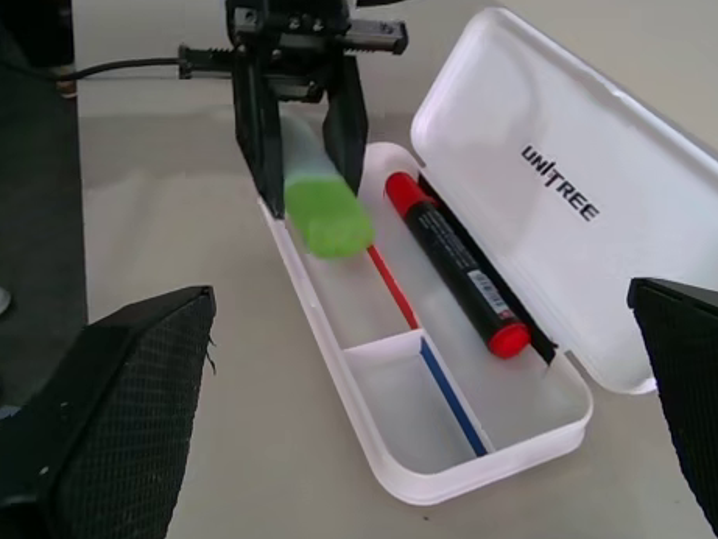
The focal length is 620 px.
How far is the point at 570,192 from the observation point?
25.7cm

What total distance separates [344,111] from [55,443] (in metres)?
0.222

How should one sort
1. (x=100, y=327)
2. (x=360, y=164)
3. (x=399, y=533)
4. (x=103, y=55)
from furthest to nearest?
(x=103, y=55), (x=360, y=164), (x=399, y=533), (x=100, y=327)

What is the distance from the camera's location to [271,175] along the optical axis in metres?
0.244

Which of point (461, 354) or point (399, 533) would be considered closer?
point (399, 533)

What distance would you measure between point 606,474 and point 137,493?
203mm

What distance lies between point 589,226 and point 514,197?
0.043 metres

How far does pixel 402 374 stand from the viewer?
26.0 centimetres

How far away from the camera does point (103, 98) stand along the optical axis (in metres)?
0.419

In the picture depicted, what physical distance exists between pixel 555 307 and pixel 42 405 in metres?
0.225

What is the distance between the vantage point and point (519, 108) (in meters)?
0.283

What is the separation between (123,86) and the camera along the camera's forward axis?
16.99 inches

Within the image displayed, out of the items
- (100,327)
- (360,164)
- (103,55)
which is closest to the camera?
(100,327)

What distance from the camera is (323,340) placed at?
0.256 metres

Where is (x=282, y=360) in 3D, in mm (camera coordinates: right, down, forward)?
(-33, 39, 266)

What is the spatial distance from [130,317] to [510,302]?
0.677 feet

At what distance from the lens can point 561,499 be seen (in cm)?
22.2

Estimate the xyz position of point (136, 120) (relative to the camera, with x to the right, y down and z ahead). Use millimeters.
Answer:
(-146, -98, 401)

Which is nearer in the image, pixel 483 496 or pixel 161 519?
pixel 161 519

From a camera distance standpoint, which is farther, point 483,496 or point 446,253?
point 446,253

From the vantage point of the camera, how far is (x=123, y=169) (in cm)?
36.3

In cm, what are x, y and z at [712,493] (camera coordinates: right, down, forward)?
(4.5, 2.8, 7.7)

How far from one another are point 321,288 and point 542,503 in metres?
0.138
